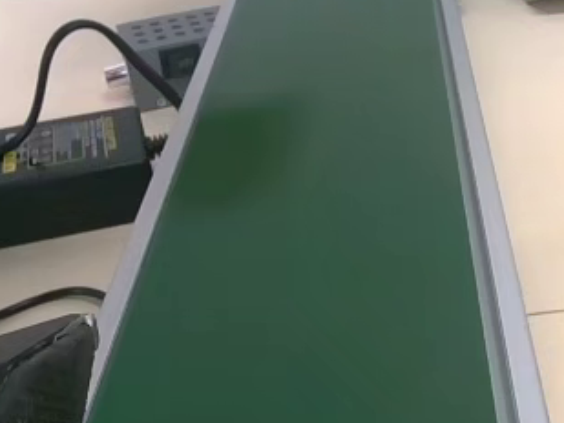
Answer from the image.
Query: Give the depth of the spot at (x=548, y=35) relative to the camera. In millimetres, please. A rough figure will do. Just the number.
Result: 441
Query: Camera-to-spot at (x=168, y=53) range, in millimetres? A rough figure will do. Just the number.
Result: 406
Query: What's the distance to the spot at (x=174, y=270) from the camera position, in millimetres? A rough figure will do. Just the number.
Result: 187
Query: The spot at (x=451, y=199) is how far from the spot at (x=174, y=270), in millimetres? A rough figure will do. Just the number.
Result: 78
